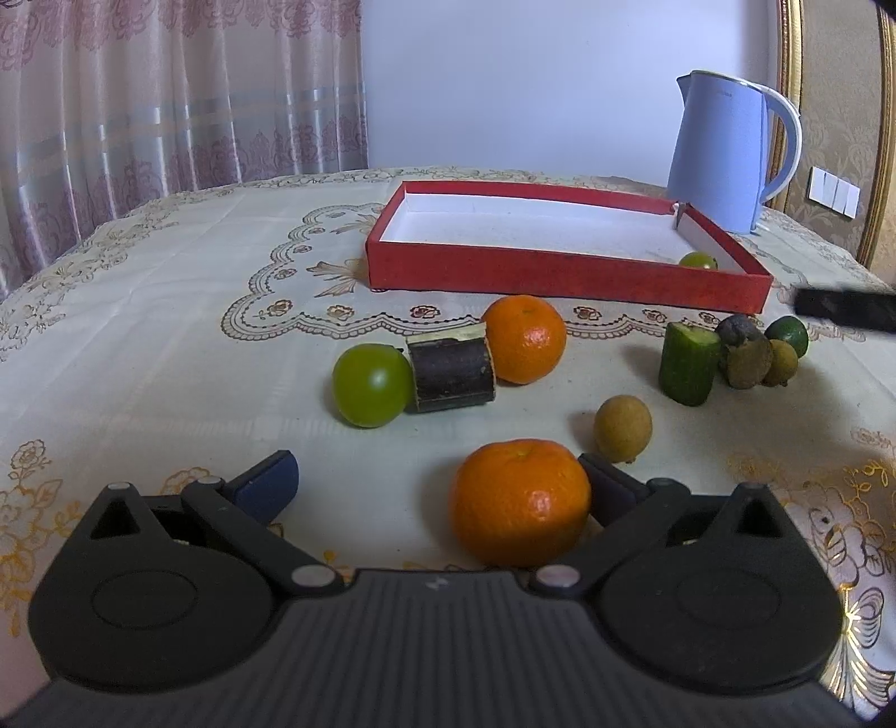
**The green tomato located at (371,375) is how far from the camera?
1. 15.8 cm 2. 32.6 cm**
1.

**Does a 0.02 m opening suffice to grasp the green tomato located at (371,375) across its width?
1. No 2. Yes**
1.

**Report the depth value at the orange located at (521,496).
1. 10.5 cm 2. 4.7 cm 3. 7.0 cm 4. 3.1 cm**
1.

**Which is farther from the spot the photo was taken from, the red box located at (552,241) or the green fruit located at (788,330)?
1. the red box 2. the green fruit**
1.

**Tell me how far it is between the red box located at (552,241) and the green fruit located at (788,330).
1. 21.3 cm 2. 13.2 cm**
1.

